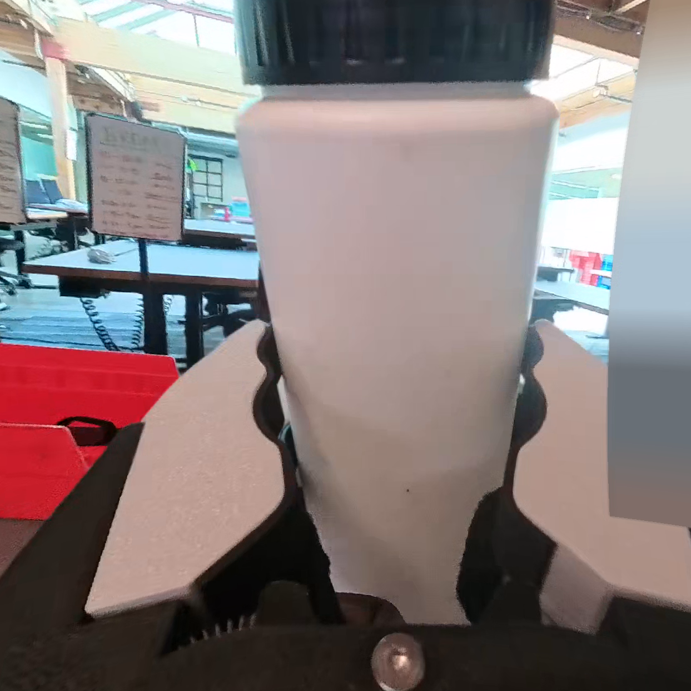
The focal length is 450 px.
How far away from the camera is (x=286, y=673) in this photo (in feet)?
0.16

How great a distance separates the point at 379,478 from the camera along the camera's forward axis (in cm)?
11.2

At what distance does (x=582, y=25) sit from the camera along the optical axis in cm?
402.5

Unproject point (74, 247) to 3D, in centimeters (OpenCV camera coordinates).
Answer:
(-275.4, -101.4, 518.2)

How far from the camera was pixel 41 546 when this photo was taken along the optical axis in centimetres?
7.2

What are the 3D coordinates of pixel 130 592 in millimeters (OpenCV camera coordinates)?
(-28, 33, 64)

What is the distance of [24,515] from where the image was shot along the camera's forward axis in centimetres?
44.8

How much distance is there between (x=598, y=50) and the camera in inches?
159.27

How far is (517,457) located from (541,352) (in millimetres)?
37

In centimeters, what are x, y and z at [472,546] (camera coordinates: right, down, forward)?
(3.7, 5.7, 12.2)

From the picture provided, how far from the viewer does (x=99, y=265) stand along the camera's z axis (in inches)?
71.17

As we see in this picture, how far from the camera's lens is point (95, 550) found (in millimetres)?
70

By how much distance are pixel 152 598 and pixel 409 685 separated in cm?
3.6

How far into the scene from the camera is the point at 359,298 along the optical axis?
0.09m
